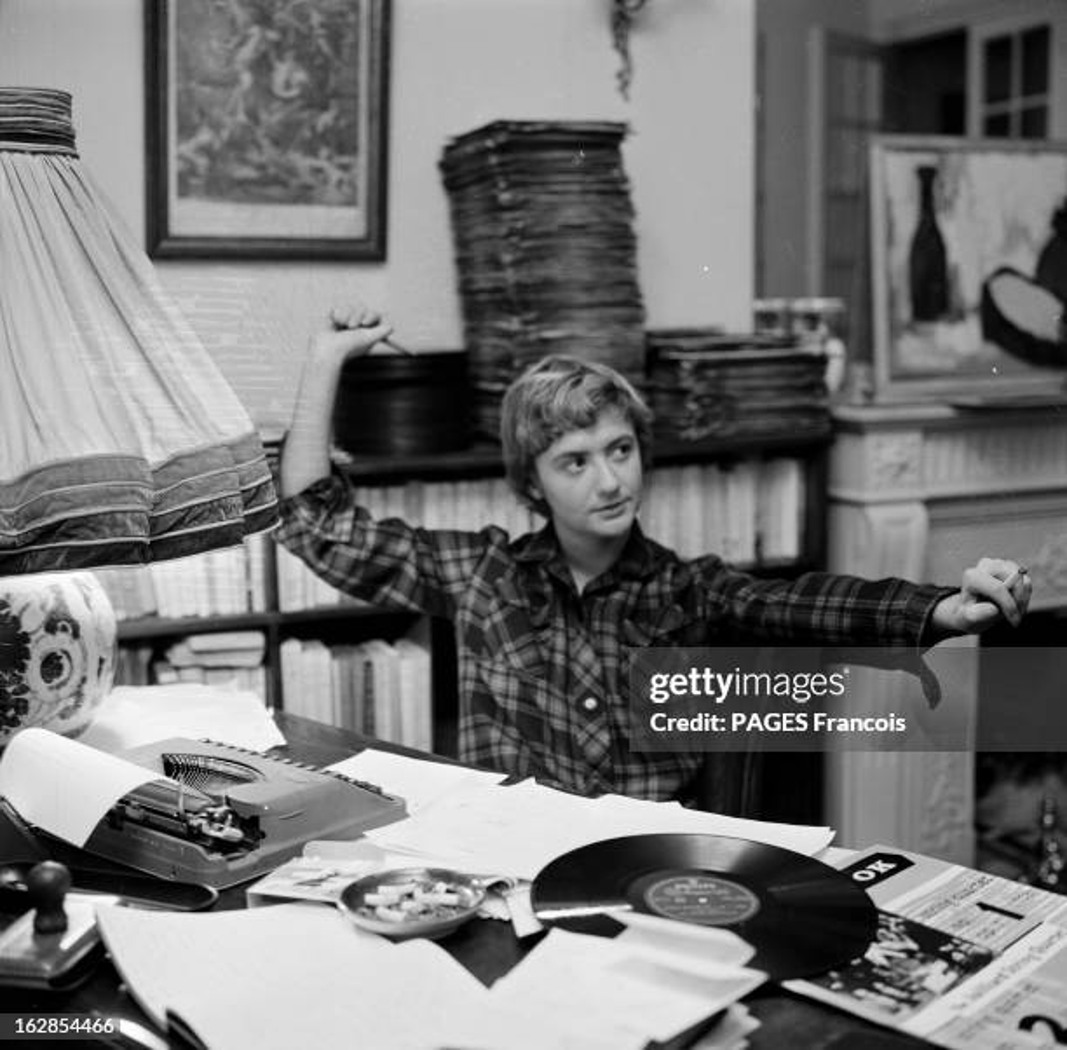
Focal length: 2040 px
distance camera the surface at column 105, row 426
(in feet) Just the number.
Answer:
6.4
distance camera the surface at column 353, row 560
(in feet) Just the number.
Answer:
8.6
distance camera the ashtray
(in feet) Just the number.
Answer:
5.7
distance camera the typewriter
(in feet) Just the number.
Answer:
6.2
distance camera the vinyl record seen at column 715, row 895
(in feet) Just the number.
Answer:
5.7
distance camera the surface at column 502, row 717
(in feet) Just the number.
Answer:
8.6
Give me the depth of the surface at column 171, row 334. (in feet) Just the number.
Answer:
6.7
